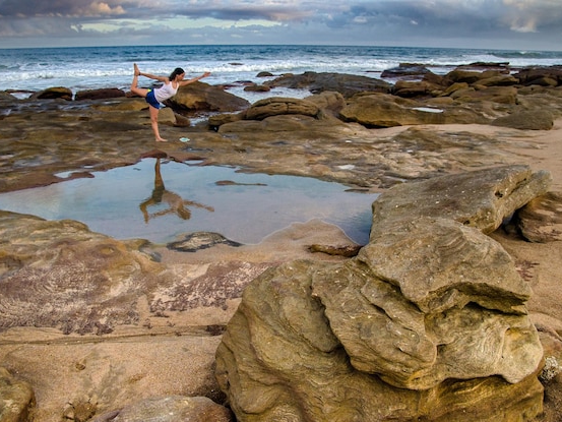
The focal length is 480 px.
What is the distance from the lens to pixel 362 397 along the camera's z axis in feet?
7.50

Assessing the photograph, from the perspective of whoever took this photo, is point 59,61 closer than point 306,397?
No

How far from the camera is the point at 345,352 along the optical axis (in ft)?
7.93

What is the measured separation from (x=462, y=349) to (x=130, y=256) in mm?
3092

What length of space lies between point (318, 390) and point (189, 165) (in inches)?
249

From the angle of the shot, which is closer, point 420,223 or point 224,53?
point 420,223

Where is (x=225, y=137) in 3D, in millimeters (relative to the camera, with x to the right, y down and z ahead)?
(-1185, -1551, 10113)

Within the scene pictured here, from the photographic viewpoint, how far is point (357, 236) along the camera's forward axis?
5.13 metres

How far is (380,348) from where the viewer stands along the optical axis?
217 centimetres

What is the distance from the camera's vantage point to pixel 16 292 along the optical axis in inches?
152

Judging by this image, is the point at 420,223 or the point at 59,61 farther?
the point at 59,61

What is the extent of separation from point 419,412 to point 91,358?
2.08 metres

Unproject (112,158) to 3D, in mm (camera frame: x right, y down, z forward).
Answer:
(-2991, -937, 8424)

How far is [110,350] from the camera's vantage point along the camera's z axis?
320cm

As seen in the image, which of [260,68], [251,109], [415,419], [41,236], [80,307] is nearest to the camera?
[415,419]

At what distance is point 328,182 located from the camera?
7.11 metres

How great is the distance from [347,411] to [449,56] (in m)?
75.2

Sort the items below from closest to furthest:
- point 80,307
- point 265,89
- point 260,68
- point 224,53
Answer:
1. point 80,307
2. point 265,89
3. point 260,68
4. point 224,53

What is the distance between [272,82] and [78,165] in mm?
18720

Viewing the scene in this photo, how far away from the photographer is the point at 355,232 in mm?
5242

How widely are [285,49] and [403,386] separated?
7600 centimetres

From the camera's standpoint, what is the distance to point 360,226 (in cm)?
542

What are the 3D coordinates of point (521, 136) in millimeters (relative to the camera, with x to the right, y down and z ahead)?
(5055, -1558, 10132)
